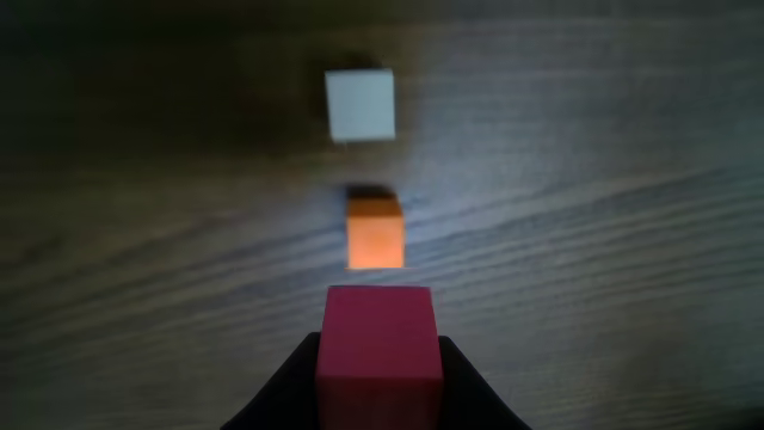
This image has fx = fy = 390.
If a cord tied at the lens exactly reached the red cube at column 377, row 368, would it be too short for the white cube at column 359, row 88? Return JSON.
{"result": "yes"}
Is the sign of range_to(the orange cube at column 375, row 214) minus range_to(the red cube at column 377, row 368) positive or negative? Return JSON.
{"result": "positive"}
